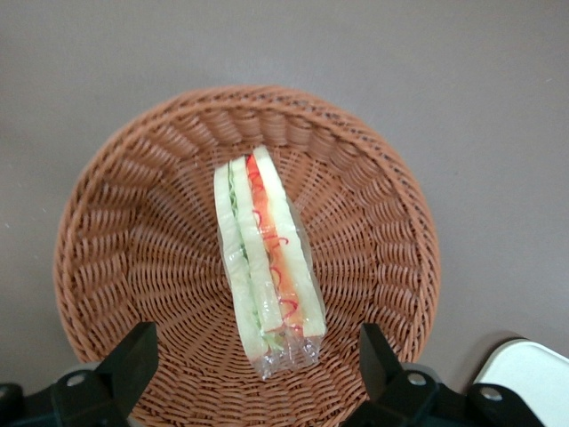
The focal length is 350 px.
**Question:** Does the hand show up to the left of the round reddish-brown wicker basket at column 116, row 240 in the frame?
(A) No
(B) Yes
**Answer:** A

**Question:** Across the image, toward the white triangular sandwich at column 265, row 267, which way does the round reddish-brown wicker basket at column 116, row 240 need to go? Left or right?
(A) right
(B) left
**Answer:** A

**Question:** Would the fingertips undershoot the white triangular sandwich at column 265, row 267 if the gripper advanced 9 cm?
(A) No
(B) Yes
**Answer:** A

**Question:** Should the gripper move up or down in the image if it needs to get closer to the white triangular sandwich at column 265, row 267?
(A) up
(B) down
**Answer:** A

